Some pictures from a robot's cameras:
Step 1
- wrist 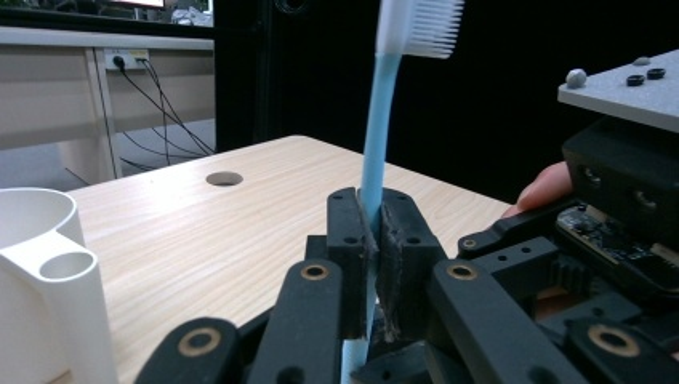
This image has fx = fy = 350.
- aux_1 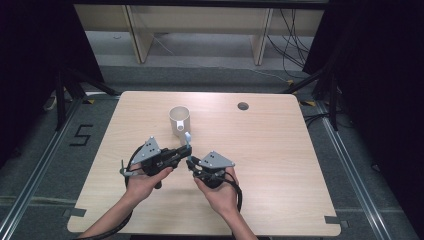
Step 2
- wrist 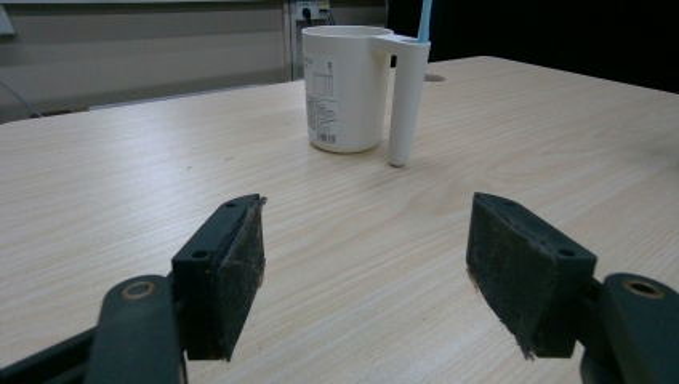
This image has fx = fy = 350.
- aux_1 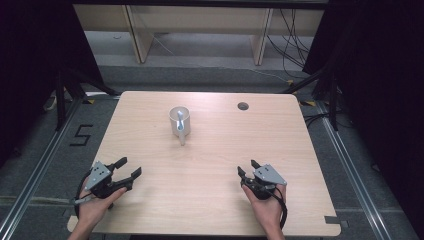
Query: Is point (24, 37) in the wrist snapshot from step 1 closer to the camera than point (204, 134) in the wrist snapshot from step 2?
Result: no
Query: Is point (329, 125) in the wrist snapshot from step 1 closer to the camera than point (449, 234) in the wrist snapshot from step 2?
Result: no
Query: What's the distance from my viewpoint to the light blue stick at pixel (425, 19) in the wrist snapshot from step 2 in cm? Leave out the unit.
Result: 24.0
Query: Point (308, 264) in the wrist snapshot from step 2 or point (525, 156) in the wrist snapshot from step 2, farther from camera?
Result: point (525, 156) in the wrist snapshot from step 2
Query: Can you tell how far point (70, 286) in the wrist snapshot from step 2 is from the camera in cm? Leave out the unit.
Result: 17.4
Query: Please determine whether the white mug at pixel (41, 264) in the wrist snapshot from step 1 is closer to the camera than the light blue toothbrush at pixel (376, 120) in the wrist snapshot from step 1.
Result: no
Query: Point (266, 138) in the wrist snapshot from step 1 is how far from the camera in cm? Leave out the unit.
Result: 147.6
